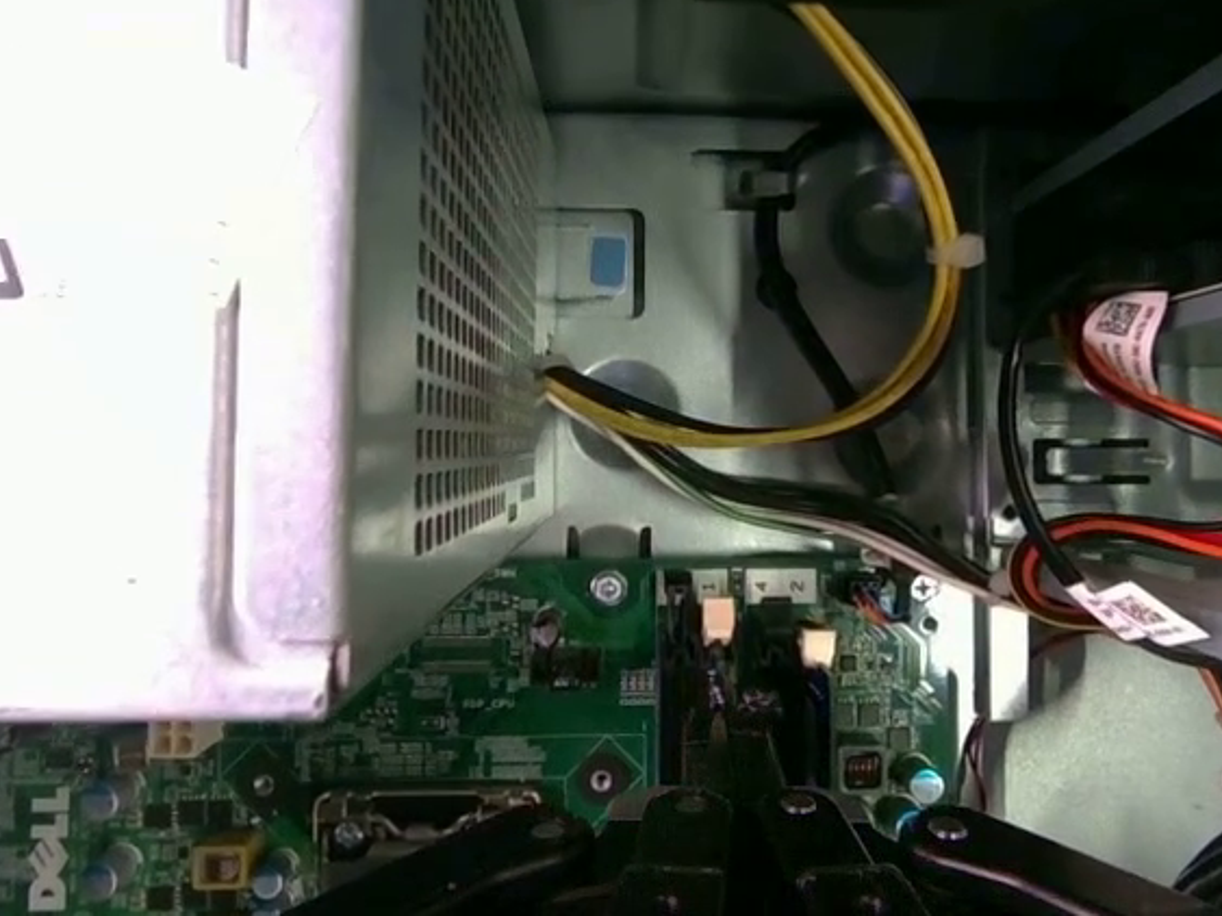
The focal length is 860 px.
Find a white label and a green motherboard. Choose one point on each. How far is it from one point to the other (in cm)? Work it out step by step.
White label: pixel (1123, 324), depth ≈ 14.6 cm
Green motherboard: pixel (519, 700), depth ≈ 19.5 cm
Gap in the image plane ≈ 13.8 cm
Depth gap = 19.5 - 14.6 = 4.9 cm
Straight-line distance = √(gap in the image plane² + depth gap²) = √(13.8² + 4.9²) = 14.6 cm
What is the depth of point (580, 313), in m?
0.21
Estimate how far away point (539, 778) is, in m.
0.20
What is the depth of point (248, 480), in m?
0.06
